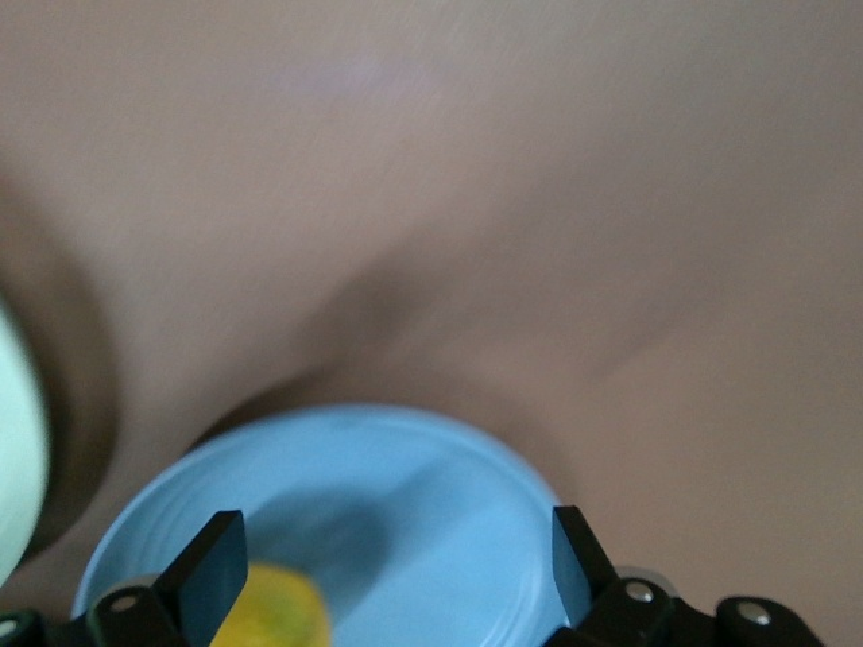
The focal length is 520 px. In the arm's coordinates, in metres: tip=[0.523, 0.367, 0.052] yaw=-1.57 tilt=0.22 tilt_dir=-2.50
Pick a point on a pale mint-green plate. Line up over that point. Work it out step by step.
Pale mint-green plate: at (22, 405)
Spot straight below the gripper: (390, 441)
Offset right in the picture ≈ -0.122 m
Offset up in the picture ≈ 0.032 m
Picture right, in the arm's axes = (cos(yaw), sin(yaw)) = (cos(-1.57), sin(-1.57)) = (0.001, -1.000)
Picture up, in the arm's axes = (-sin(yaw), cos(yaw)) = (1.000, 0.001)
Move = offset right * picture right + offset up * picture up = -0.122 * (0.001, -1.000) + 0.032 * (1.000, 0.001) = (0.032, 0.122) m
Goal = tip + move = (0.523, 0.367) + (0.032, 0.122) = (0.555, 0.489) m
Length of the move = sqrt(0.032^2 + 0.122^2) = 0.126 m
Already lined up (within 0.02 m)? 0.126 >= 0.02, so no
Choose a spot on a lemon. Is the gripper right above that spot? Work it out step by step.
Lemon: at (279, 609)
Spot straight below the gripper: (390, 441)
Offset right in the picture ≈ -0.048 m
Offset up in the picture ≈ -0.066 m
Picture right, in the arm's axes = (cos(yaw), sin(yaw)) = (cos(-1.57), sin(-1.57)) = (0.001, -1.000)
Picture up, in the arm's axes = (-sin(yaw), cos(yaw)) = (1.000, 0.001)
Move = offset right * picture right + offset up * picture up = -0.048 * (0.001, -1.000) + (-0.066) * (1.000, 0.001) = (-0.066, 0.048) m
Goal = tip + move = (0.523, 0.367) + (-0.066, 0.048) = (0.457, 0.415) m
Length of the move = sqrt((-0.066)^2 + 0.048^2) = 0.082 m
Lined up (within 0.02 m)? 0.082 >= 0.02, so no
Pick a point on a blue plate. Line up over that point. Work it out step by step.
Blue plate: at (414, 519)
Spot straight below the gripper: (390, 441)
Offset right in the picture ≈ 0.008 m
Offset up in the picture ≈ -0.038 m
Picture right, in the arm's axes = (cos(yaw), sin(yaw)) = (cos(-1.57), sin(-1.57)) = (0.001, -1.000)
Picture up, in the arm's axes = (-sin(yaw), cos(yaw)) = (1.000, 0.001)
Move = offset right * picture right + offset up * picture up = 0.008 * (0.001, -1.000) + (-0.038) * (1.000, 0.001) = (-0.038, -0.008) m
Goal = tip + move = (0.523, 0.367) + (-0.038, -0.008) = (0.485, 0.359) m
Length of the move = sqrt((-0.038)^2 + (-0.008)^2) = 0.039 m
Already lined up (within 0.02 m)? 0.039 >= 0.02, so no
